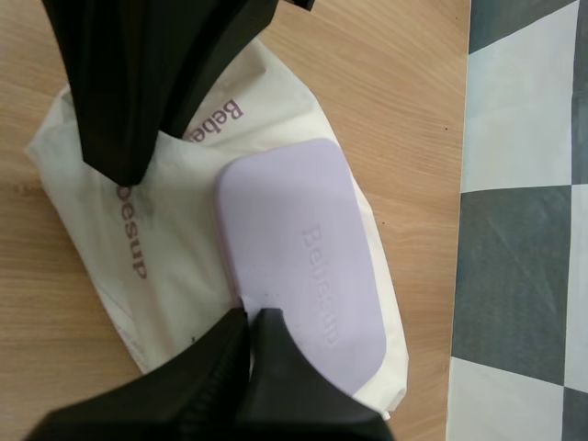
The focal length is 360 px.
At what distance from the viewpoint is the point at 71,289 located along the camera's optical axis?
0.158m

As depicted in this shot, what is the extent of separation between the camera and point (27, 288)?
0.487 ft

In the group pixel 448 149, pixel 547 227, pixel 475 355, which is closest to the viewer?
pixel 547 227

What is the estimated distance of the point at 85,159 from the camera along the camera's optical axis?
0.375 feet

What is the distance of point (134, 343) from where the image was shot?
13.8 cm

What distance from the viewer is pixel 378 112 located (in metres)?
0.278

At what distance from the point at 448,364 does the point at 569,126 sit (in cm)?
22.6

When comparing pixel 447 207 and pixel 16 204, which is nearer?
pixel 16 204

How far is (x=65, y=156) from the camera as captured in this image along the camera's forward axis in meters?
0.119

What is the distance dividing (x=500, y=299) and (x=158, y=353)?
28.9cm

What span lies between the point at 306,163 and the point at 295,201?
15 mm

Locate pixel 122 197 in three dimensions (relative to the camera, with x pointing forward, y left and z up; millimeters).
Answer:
(119, 58, 9)

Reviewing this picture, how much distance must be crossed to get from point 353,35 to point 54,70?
19.8 cm

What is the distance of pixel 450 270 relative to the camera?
0.330m

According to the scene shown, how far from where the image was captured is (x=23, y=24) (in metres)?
0.150

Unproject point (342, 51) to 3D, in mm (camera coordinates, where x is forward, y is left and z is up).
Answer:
(257, -33, 125)

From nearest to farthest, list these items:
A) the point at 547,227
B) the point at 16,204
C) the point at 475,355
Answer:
the point at 16,204
the point at 547,227
the point at 475,355

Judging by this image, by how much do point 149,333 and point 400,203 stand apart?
219 millimetres

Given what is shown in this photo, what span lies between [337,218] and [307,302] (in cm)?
3.4

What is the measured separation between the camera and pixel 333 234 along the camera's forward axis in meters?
0.134

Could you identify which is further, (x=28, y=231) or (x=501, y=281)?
(x=501, y=281)

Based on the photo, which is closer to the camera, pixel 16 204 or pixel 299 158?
pixel 299 158

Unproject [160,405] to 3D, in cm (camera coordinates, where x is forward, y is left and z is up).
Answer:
(5.3, 2.1, -2.8)
